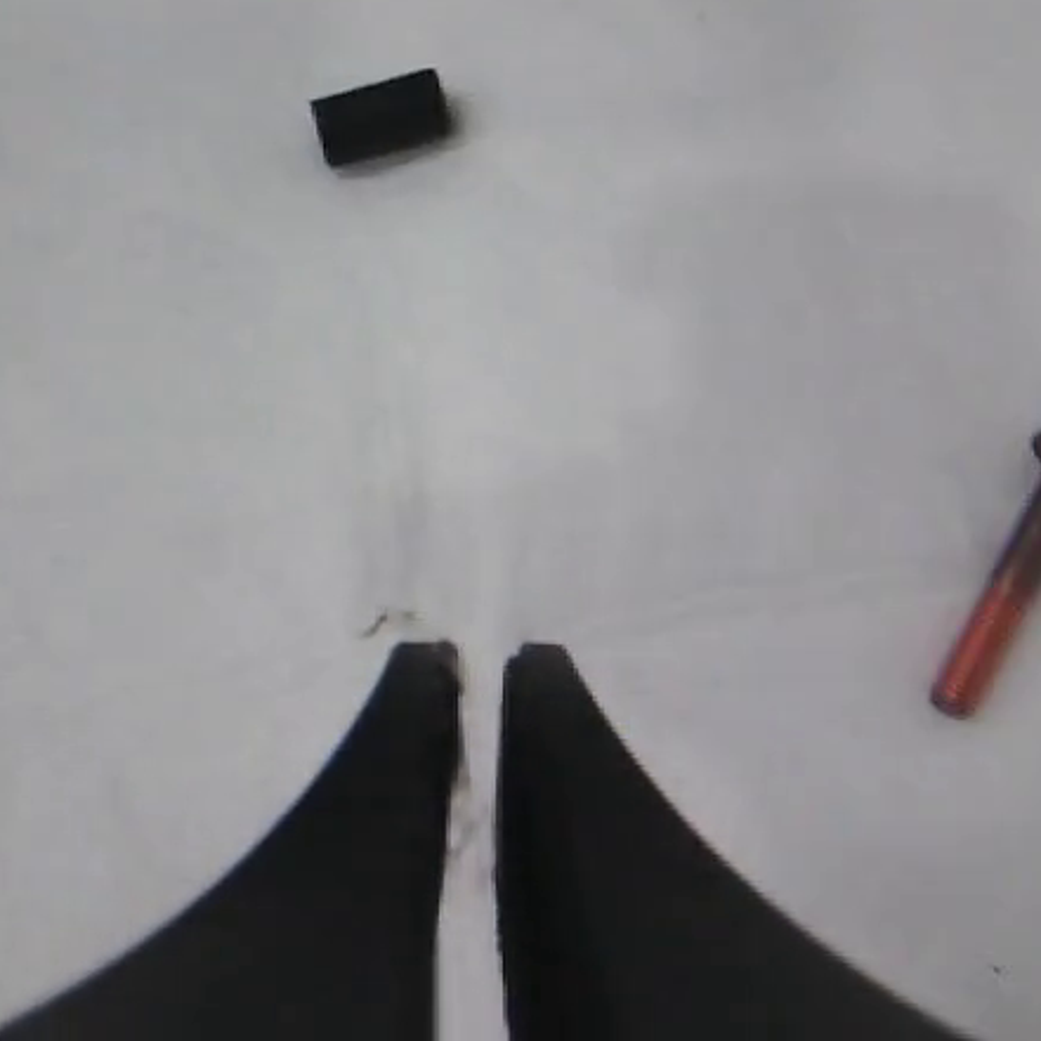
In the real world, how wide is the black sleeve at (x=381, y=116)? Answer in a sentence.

Width-wise, the black sleeve at (x=381, y=116) comes in at 1.8 centimetres.

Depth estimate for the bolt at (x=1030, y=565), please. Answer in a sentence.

The distance between the camera and the bolt at (x=1030, y=565) comes out to 25.4 centimetres.

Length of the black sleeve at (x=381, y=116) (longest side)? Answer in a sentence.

Based on the photo, the length of the black sleeve at (x=381, y=116) is estimated at 3.5 centimetres.

